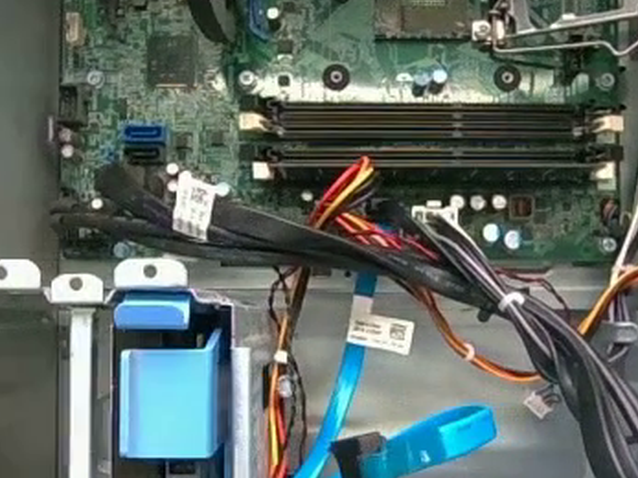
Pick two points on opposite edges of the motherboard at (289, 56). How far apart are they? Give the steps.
Actual span ≈ 24.0 cm
Opposite edges: (65, 56), (618, 56)
Span in the image = 618 − 65 = 553 px
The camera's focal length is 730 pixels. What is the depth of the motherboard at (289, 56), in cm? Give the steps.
Depth = focal length × actual span / span in the image = 730 × 24.0 / 553 = 31.7 cm
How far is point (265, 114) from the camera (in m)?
0.302
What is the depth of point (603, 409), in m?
0.223
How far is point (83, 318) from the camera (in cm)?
17.7
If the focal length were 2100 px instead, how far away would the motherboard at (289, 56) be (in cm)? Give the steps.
Depth = focal length × actual span / span in the image = 2100 × 24.0 / 553 = 91.1 cm
